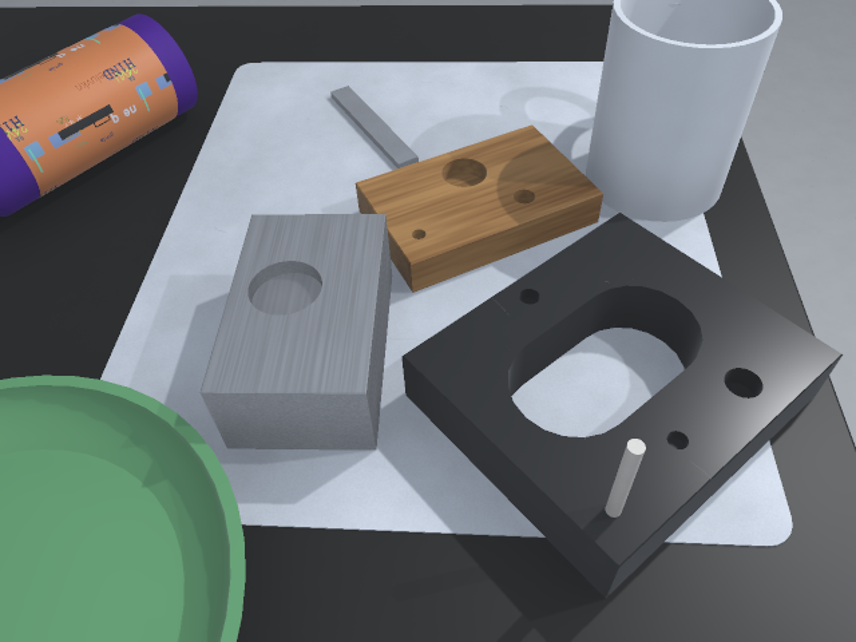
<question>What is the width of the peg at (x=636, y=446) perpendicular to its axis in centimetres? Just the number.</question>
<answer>0.5</answer>
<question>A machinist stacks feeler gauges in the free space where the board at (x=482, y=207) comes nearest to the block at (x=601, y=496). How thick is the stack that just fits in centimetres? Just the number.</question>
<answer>2.3</answer>
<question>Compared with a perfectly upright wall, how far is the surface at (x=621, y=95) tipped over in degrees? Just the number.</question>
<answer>0</answer>
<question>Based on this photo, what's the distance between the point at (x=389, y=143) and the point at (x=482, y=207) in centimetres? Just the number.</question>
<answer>9.3</answer>
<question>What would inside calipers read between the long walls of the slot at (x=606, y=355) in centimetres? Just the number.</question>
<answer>4.8</answer>
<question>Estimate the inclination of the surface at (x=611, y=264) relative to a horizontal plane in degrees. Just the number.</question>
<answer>0</answer>
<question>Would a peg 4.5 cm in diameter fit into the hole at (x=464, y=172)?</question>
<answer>no</answer>
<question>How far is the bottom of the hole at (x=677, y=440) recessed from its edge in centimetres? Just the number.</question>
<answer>0.5</answer>
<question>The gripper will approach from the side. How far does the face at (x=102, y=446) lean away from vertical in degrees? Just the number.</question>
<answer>64</answer>
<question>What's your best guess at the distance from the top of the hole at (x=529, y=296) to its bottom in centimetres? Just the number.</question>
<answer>0.6</answer>
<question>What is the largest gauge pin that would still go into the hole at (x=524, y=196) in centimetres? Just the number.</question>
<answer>1.1</answer>
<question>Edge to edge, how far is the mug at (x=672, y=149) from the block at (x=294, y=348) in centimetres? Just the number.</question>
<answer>12.2</answer>
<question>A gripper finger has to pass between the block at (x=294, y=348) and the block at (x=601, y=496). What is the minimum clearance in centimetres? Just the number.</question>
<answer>1.0</answer>
